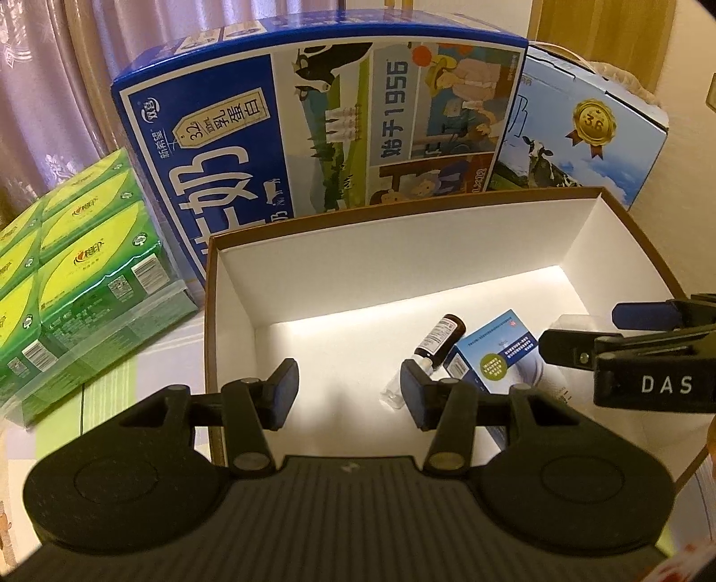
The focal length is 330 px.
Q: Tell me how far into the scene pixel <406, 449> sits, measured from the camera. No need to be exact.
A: 23 centimetres
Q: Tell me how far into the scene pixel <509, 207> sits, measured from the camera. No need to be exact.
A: 24 centimetres
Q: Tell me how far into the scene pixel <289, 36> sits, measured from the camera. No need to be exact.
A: 14 centimetres
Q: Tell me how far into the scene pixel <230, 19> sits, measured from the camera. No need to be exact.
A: 75 centimetres
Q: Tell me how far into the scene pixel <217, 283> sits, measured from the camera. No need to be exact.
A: 19 centimetres
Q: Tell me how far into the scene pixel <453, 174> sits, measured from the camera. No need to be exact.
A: 27 centimetres
